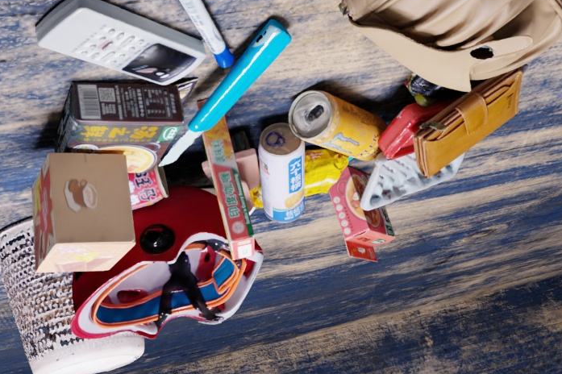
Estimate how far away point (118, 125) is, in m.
0.705
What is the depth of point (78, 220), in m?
0.685
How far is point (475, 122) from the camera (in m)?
0.799
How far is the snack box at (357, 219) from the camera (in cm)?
110.7
